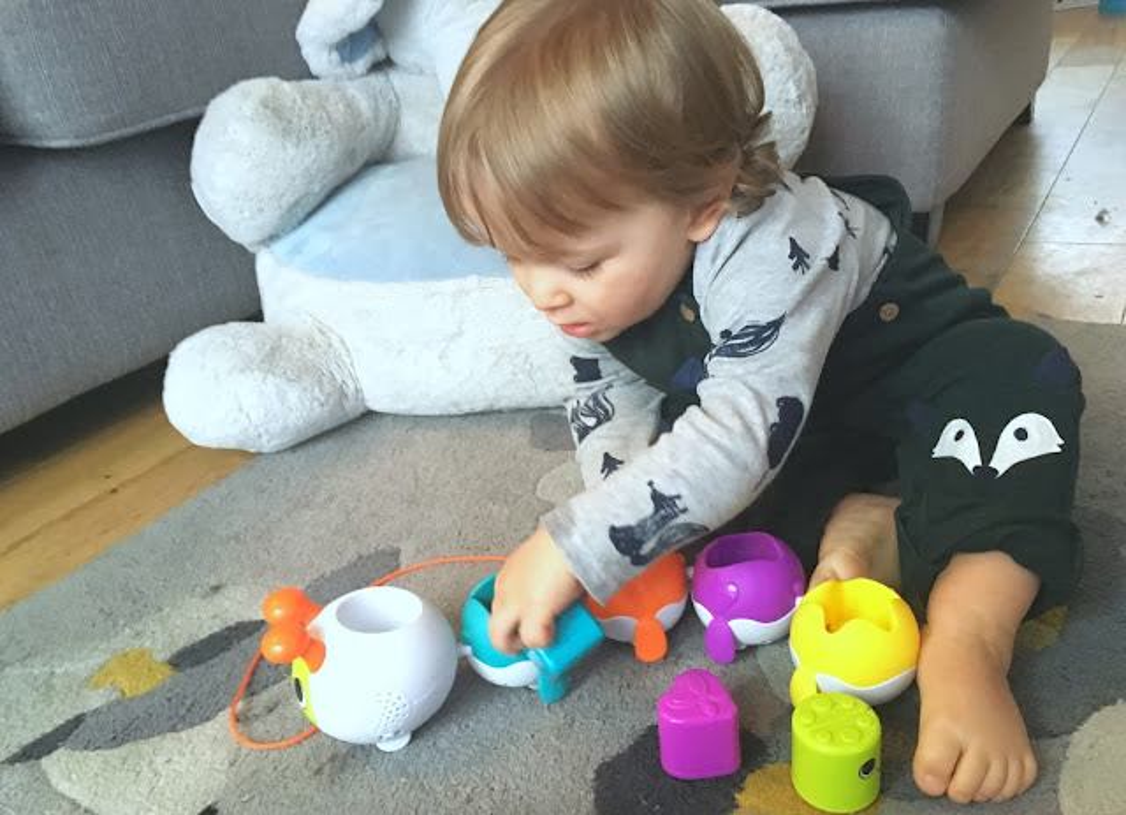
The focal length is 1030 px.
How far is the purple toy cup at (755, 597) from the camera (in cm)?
65.0
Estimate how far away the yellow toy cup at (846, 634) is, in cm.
58.5
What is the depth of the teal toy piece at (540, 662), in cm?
63.6
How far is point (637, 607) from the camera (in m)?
0.66
